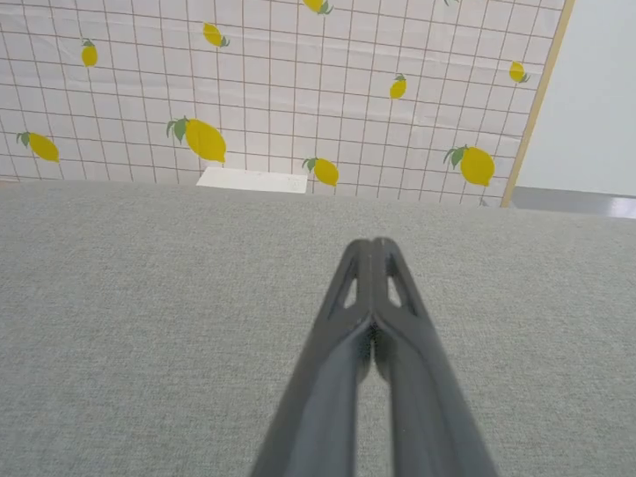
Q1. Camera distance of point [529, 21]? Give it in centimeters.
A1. About 75.5 cm.

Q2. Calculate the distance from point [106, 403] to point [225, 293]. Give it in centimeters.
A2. About 9.5 cm, straight-line.

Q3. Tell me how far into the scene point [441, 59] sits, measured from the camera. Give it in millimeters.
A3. I'd estimate 801 mm.

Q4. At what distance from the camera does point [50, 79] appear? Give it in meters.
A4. Somewhere near 0.855 m.

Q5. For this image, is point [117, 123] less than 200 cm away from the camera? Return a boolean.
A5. True

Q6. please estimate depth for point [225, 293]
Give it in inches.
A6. Approximately 11.6 in.

